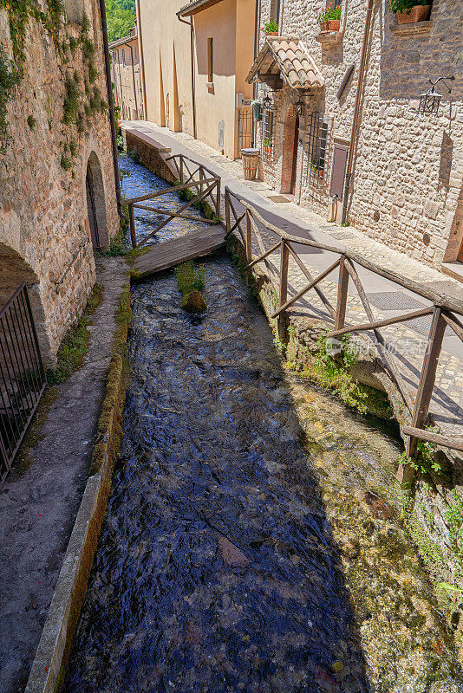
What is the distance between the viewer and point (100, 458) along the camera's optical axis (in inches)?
186

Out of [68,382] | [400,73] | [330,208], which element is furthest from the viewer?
[330,208]

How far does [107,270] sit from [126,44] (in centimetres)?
3349

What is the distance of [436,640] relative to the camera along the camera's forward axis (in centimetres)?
377

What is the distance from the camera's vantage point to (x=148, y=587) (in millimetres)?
4102

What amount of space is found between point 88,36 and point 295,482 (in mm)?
7675

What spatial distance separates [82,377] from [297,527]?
295 cm

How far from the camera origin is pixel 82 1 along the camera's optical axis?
7.98 metres

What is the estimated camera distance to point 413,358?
5711 millimetres

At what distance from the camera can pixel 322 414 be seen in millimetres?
6176

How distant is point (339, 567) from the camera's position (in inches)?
170

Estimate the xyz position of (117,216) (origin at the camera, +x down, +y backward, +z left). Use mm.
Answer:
(-2798, -10930, 2461)

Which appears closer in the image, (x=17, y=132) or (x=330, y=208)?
(x=17, y=132)

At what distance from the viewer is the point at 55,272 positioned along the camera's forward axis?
19.6 feet

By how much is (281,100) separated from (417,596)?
42.6 feet

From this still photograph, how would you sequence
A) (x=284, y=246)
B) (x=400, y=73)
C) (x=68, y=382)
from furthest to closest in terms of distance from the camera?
(x=400, y=73)
(x=284, y=246)
(x=68, y=382)

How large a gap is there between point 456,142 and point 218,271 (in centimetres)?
489

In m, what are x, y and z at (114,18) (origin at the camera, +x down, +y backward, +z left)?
(-31.17, -48.09, 11.08)

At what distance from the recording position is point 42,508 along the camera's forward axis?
13.8ft

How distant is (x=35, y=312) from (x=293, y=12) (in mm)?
11485

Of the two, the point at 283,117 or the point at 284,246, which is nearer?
the point at 284,246

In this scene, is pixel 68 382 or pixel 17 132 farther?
pixel 68 382

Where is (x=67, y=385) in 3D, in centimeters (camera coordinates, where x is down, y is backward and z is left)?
(44, -575, 187)
